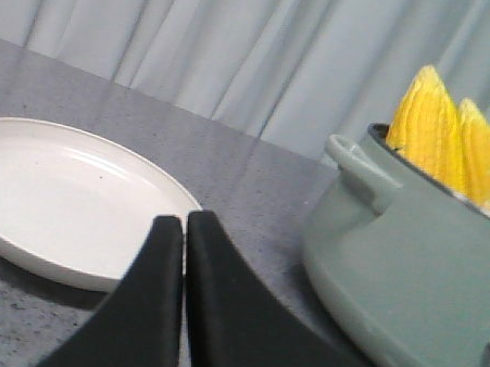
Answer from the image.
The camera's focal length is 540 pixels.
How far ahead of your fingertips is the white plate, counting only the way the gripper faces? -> About 24.7 cm.
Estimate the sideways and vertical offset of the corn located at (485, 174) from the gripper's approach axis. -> Right: 26.7 cm / down: 14.9 cm.
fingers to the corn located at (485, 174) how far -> About 43.8 cm.
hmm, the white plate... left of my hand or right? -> Left.
